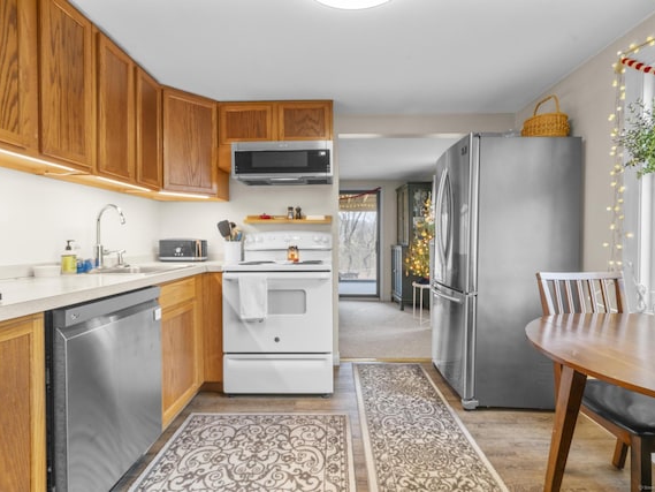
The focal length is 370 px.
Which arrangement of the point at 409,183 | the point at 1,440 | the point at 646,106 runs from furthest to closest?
the point at 409,183, the point at 646,106, the point at 1,440

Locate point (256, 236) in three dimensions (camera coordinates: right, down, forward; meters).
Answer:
(-0.63, -0.08, 3.29)

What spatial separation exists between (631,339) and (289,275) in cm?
192

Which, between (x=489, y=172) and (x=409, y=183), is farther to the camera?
(x=409, y=183)

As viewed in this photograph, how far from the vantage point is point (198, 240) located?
313 centimetres

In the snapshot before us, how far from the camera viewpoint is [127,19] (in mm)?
1948

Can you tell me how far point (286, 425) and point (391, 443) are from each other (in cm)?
65

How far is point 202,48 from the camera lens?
2.24m

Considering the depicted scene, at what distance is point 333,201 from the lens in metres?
3.31

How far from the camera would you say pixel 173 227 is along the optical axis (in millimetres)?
3319

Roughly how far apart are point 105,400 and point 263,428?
3.33 ft

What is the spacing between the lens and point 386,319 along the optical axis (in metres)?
5.28

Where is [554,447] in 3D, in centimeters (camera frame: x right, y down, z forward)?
(89, 79, 145)

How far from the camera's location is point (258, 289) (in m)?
2.59

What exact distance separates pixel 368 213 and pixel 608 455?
557 cm

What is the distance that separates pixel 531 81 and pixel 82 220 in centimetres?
322

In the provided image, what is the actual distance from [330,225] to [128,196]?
1643 millimetres

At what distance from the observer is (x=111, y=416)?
1542 mm

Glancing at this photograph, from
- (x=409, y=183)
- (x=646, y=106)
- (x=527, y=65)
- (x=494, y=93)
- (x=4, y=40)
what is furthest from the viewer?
(x=409, y=183)

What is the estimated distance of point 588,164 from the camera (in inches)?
94.1

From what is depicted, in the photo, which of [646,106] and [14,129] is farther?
[646,106]

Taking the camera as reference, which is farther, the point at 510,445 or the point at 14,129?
the point at 510,445

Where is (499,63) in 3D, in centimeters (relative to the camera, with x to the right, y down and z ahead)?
(112, -119, 241)
